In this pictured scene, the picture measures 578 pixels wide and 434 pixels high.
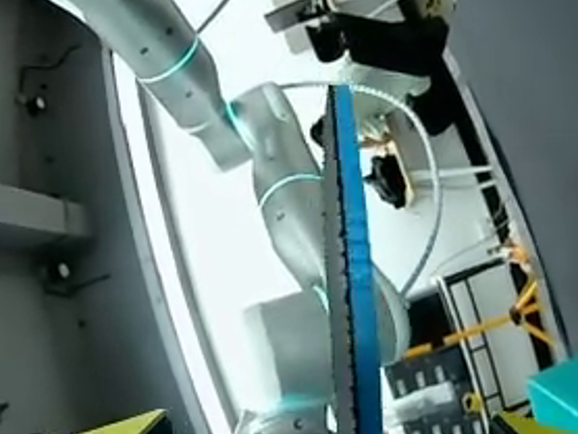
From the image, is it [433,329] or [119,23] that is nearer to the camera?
[119,23]

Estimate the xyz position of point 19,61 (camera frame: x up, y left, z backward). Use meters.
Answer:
(1.409, 2.392, -3.178)

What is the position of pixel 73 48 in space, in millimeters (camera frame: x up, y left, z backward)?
(1589, 2022, -3537)

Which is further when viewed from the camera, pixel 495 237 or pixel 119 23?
pixel 495 237

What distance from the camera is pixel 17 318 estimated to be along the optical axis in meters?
2.436

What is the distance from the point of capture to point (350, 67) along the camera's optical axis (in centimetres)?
205.7

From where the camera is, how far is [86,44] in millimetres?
3541

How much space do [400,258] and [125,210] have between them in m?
2.090

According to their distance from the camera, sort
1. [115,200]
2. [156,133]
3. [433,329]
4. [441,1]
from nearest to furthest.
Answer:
[433,329] < [441,1] < [115,200] < [156,133]

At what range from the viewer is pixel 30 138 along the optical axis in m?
3.175

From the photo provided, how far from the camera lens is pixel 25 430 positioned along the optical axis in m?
2.079

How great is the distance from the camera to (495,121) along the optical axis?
0.793 m

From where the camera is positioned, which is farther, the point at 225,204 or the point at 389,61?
the point at 225,204

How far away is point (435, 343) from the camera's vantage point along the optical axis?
226.4 centimetres

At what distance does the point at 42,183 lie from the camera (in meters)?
3.195

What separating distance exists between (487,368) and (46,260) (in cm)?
338.9

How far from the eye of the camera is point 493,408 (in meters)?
2.777

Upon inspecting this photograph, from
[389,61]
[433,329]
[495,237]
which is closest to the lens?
[389,61]

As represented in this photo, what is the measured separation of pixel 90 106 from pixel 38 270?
56.88 inches

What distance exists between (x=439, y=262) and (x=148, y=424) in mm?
3113

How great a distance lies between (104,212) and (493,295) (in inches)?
117.90

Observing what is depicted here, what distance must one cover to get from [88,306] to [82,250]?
44.1cm

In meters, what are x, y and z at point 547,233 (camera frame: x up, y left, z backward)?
(-0.023, -0.471, -0.704)
